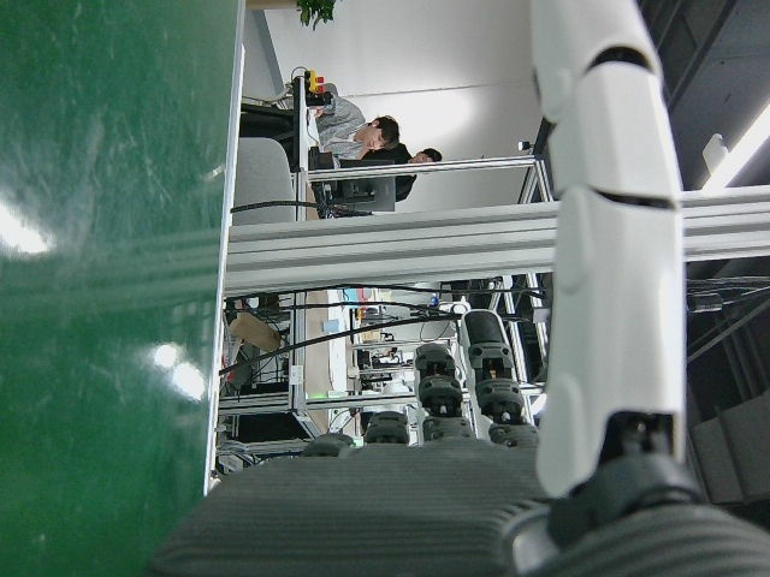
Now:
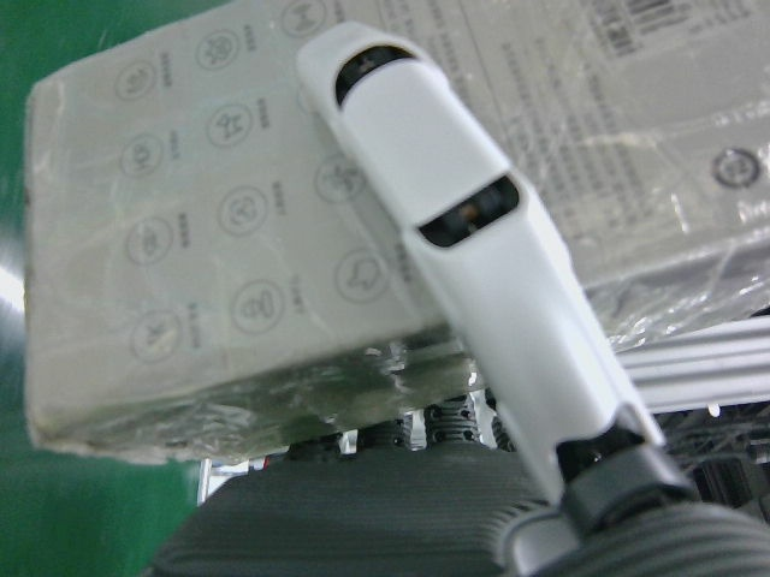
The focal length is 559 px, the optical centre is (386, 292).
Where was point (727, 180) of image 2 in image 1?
out of view
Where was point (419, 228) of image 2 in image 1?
moved
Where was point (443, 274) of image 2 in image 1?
moved
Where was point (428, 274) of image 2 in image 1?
moved
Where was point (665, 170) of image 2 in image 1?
out of view
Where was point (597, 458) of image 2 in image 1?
on the gripper
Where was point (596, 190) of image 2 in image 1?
out of view
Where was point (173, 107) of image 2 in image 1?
out of view
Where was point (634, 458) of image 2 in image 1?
on the gripper
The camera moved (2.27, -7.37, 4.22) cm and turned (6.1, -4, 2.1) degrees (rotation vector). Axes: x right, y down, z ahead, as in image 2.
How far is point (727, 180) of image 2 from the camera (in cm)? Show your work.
Match in image 1: out of view, so can't triangulate
Depth ~ 9.2 cm
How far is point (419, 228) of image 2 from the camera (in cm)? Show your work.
Match in image 1: it moved, so can't triangulate
Depth ~ 8.3 cm
